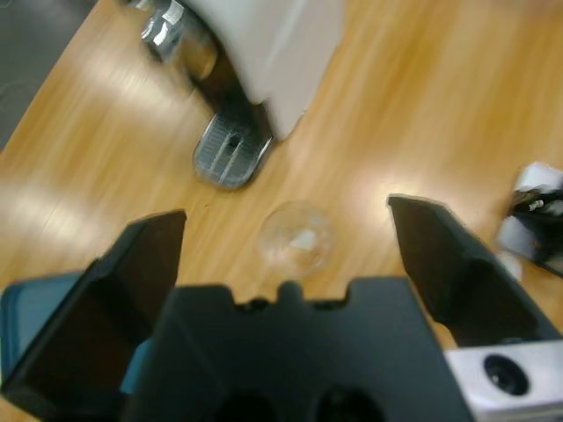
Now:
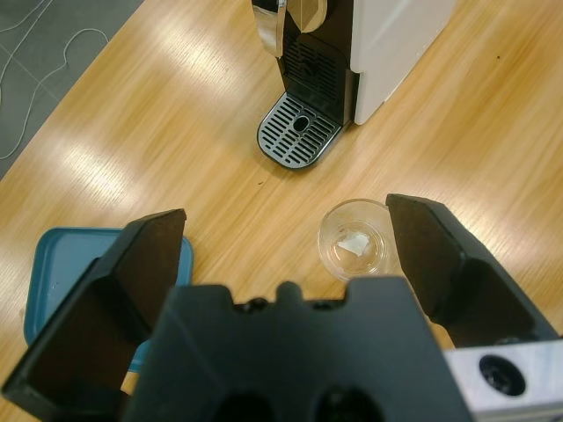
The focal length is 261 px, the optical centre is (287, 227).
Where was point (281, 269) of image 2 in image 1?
[242, 276]
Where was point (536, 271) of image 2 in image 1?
hidden
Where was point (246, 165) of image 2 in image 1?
[191, 188]
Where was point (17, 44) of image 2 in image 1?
out of view
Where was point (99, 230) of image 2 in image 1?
[59, 275]
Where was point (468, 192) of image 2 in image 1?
[386, 180]
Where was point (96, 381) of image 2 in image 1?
on the gripper
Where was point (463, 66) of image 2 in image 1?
[366, 71]
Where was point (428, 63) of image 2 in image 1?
[337, 73]
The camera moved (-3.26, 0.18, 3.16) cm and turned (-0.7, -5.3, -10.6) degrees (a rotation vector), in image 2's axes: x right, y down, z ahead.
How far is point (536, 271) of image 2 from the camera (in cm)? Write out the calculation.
In image 1: hidden, so can't triangulate
Depth ≈ 25.9 cm
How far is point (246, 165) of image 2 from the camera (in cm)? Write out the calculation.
In image 1: (191, 188)
Lens distortion: small
With the camera's turn undone = (191, 188) rotated by (0.7, 5.3, 10.6) degrees = (226, 171)
Parallax in x = 226 - 246 = -20 px
Pixels from centre = 226 - 287 = -61 px
Depth = (focal length * move right - pixels from centre * move ahead) / parallax = (261 * (-3.26) - (-61) * 3.16) / (-20) = (-850.86 - (-192.76)) / (-20) = -658.1 / (-20) = 32.9 cm
